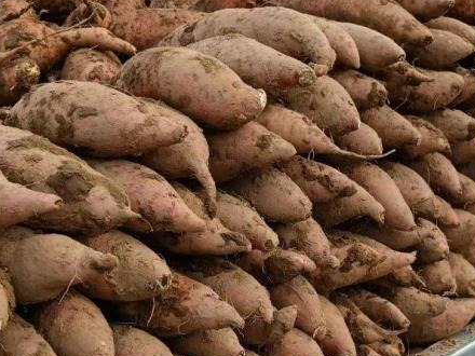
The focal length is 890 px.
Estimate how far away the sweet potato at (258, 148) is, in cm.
140.2
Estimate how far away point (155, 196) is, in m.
1.222
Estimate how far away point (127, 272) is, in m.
1.177
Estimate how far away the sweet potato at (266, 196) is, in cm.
143.8
